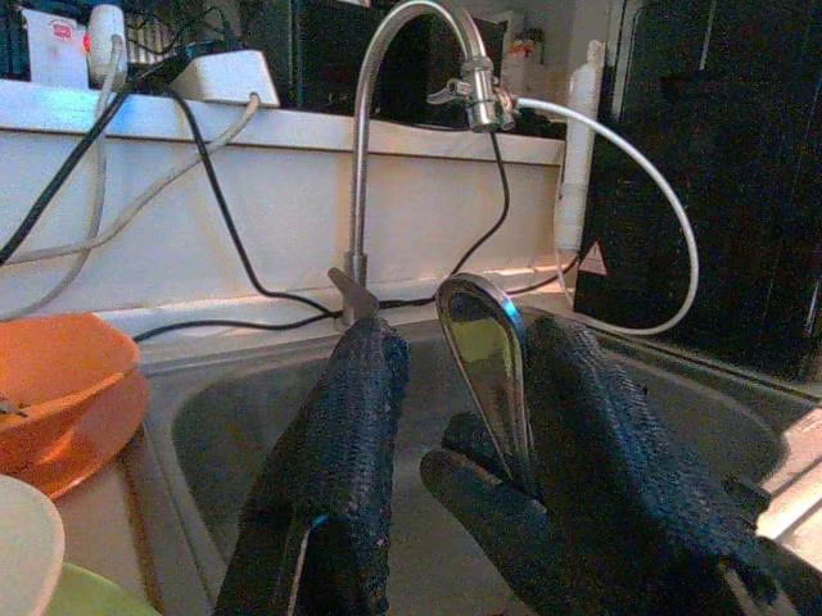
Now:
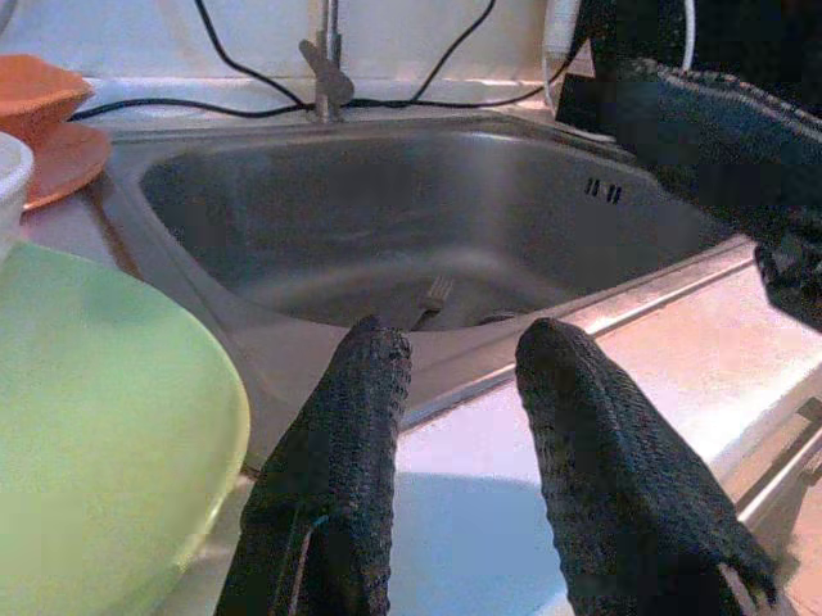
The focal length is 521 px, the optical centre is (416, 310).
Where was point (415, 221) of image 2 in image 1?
[439, 417]
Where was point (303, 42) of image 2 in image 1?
[332, 270]
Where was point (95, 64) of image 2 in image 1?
[146, 295]
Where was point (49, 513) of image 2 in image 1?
out of view
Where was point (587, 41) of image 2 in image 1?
[595, 243]
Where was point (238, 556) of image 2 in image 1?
on the gripper
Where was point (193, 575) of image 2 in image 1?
out of view
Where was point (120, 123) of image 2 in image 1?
[160, 349]
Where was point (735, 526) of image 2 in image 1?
on the gripper
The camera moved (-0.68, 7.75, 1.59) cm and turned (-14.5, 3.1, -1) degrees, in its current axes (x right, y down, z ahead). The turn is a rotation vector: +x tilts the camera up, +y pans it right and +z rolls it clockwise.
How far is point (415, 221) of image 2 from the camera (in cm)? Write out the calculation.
Match in image 1: (439, 417)
Lens distortion: small
Corrected for the turn = (439, 417) rotated by (14.5, -3.1, 1) degrees = (410, 284)
Disparity in y = 284 − 221 = 63 px
Pixels from centre = 284 − 310 = -26 px
Depth = (focal length × move down − pixels from centre × move ahead) / disparity = (521 × 7.75 − (-26) × 1.59) / 63 = (4037.75 − (-41.34)) / 63 = 4079.09 / 63 = 64.7 cm
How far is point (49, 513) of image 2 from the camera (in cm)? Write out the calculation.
Match in image 1: out of view, so can't triangulate
Depth by eye ≈ 12.3 cm
